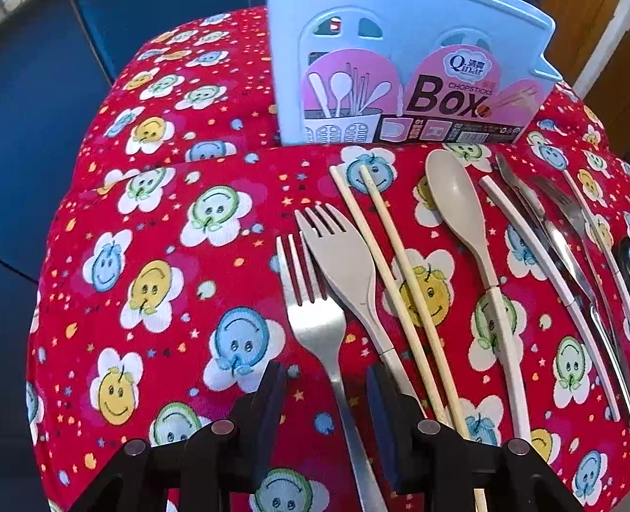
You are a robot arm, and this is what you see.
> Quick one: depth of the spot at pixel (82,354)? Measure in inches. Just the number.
4.8
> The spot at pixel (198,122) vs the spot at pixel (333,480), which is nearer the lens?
spot at pixel (333,480)
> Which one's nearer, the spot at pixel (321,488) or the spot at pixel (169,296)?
spot at pixel (321,488)
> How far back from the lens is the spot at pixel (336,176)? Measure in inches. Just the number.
6.3
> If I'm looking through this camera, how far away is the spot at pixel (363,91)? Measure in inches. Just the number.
5.5
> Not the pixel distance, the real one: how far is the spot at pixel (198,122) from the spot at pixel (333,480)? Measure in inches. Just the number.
9.4
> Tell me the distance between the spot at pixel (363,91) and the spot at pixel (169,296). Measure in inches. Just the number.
5.6
